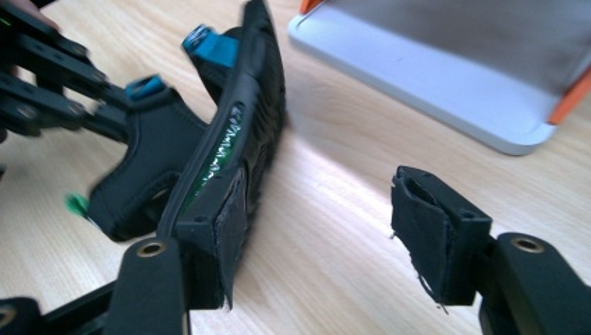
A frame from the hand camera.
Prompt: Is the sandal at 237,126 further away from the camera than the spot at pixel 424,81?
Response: no

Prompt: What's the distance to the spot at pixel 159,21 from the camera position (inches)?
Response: Depth: 13.7 inches.

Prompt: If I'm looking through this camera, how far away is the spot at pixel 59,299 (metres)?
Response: Around 0.200 metres.

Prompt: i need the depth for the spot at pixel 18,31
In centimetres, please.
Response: I'd estimate 17.9 centimetres.

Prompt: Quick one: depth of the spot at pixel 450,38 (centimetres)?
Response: Close to 27.4 centimetres.

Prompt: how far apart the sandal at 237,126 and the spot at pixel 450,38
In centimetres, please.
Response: They're about 22.7 centimetres apart.

